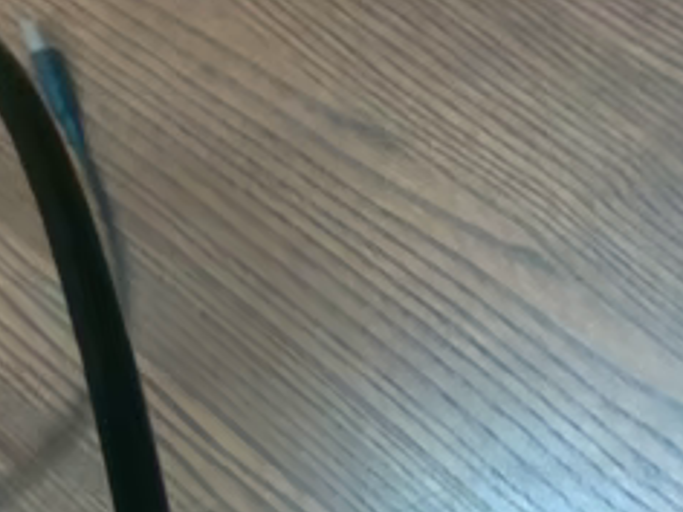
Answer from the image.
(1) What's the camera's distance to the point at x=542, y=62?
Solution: ~37.9 centimetres.
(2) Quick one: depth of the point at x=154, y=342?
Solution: ~35.2 centimetres.
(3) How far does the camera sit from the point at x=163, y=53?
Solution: ~37.5 centimetres.
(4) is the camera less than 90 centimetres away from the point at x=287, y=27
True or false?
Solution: True.
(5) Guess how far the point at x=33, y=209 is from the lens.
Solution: ~36.0 centimetres.
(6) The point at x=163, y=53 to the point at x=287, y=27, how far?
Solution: ~5.0 centimetres.
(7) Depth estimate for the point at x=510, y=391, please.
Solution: ~35.4 centimetres.
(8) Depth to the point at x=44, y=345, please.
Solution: ~35.0 centimetres.
